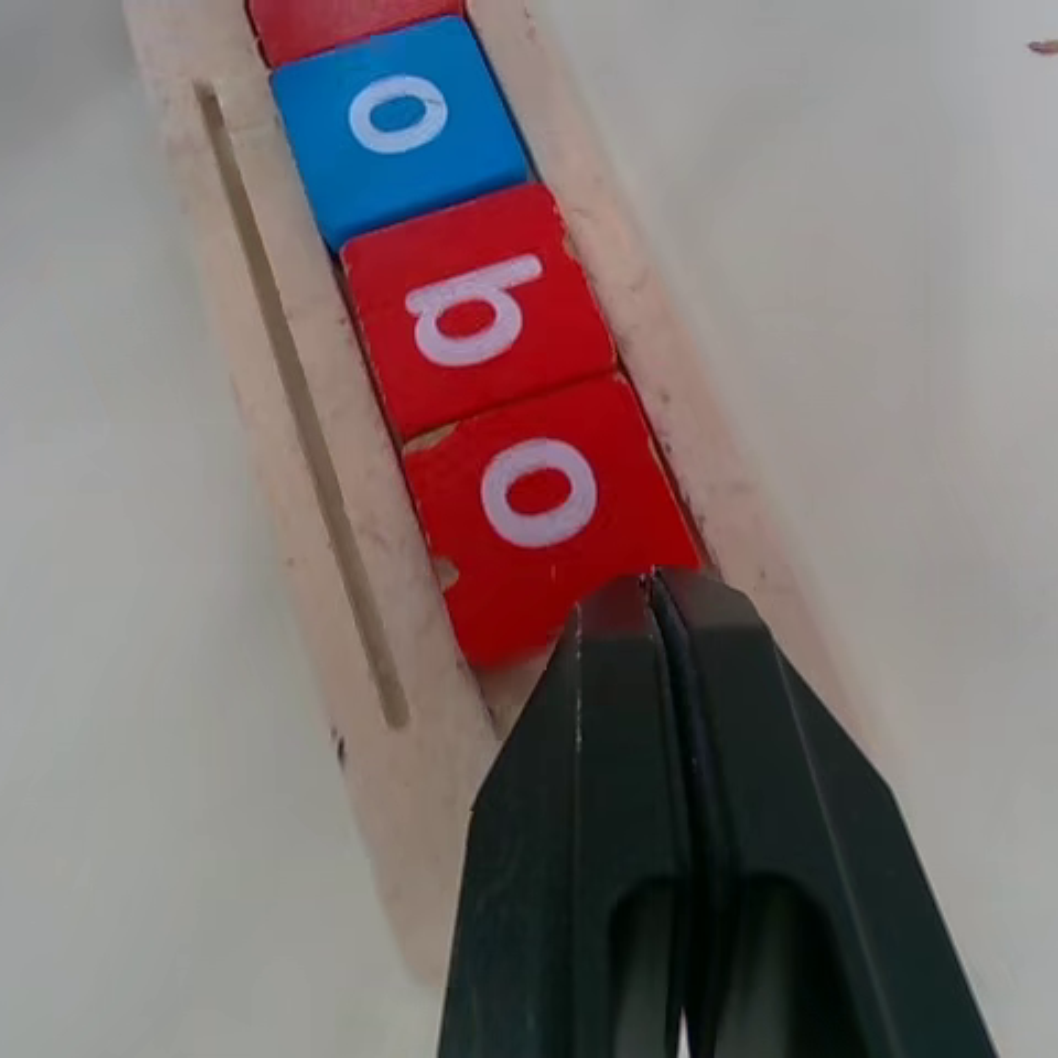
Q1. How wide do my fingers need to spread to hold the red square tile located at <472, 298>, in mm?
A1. 29

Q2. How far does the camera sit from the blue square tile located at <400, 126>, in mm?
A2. 119

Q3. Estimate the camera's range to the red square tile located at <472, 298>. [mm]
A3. 110

